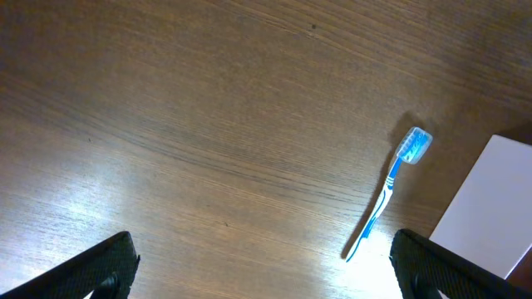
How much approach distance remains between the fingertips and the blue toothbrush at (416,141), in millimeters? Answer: 181
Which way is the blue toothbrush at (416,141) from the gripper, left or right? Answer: right
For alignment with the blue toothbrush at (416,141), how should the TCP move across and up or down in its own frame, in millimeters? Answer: right by 155, down by 41
